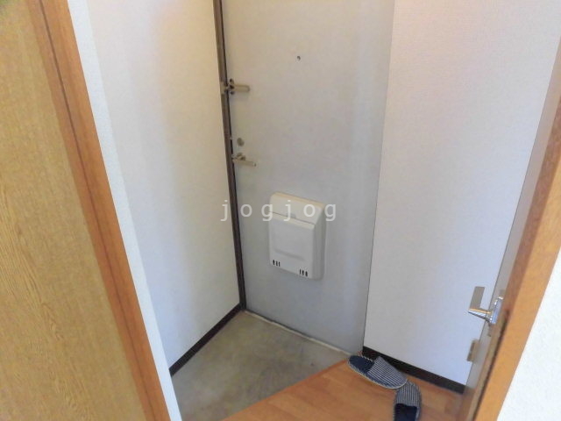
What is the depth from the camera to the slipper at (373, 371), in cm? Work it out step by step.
Edge pixels: (350, 355), (403, 385)
Real size parallel to the image plane ≈ 26.8 cm
Apparent size = sqrt((403 - 350)^2 + (385 - 355)^2) = 61 px
Focal length ≈ 390 px
Distance = focal length * real size / apparent size = 390 * 26.8 / 61 = 171.3 cm
